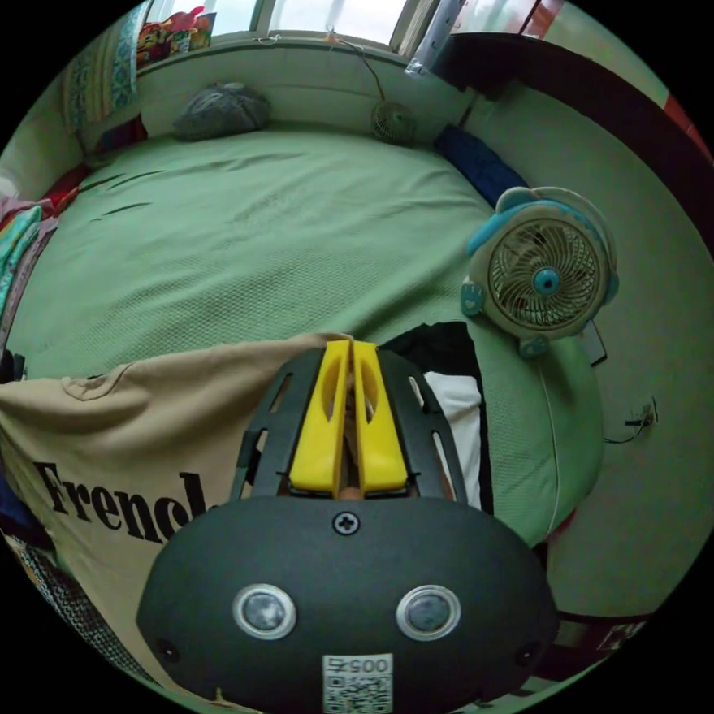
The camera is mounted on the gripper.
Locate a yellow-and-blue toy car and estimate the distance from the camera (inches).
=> Can't see any yellow-and-blue toy car
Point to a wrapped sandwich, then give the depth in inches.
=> Not found
Say how far pixel 252,225 is from the small fan at 543,273. (in inches)
=> 22.3
